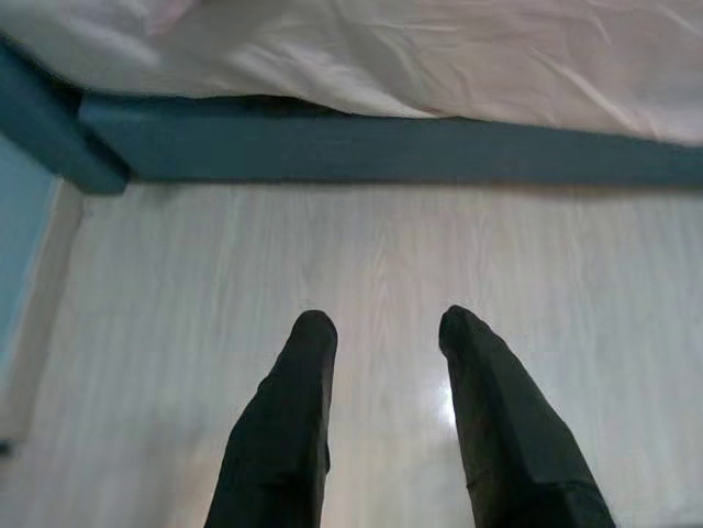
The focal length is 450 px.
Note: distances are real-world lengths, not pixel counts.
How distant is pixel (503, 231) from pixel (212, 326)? I'd say 53.7cm.
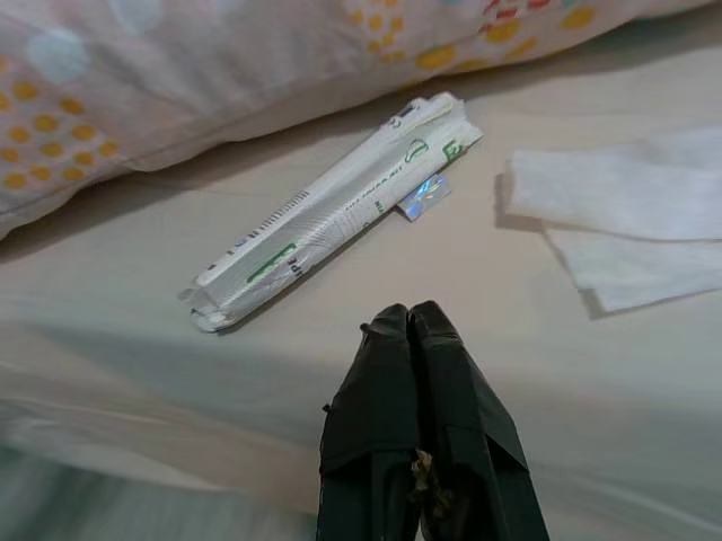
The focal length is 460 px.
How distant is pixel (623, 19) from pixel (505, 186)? I'd say 9.7cm.
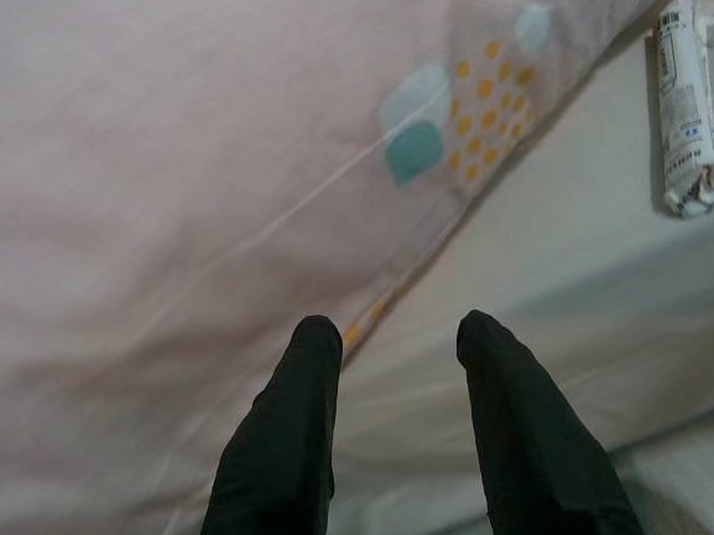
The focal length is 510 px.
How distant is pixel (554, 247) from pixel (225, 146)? I'd say 15.4cm.
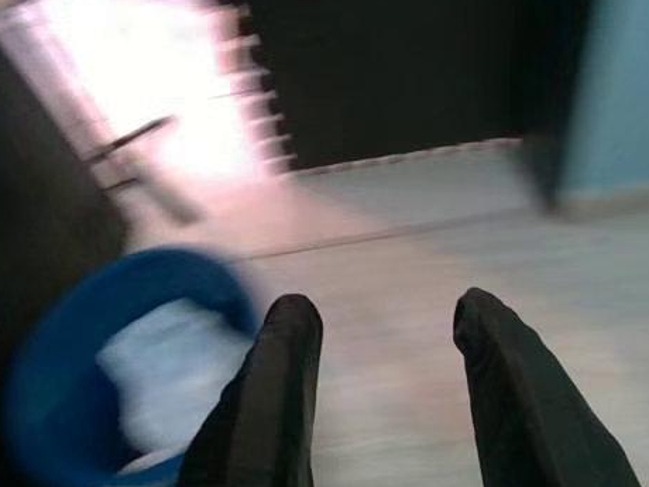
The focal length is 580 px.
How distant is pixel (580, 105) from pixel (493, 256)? I'd say 27.2cm.
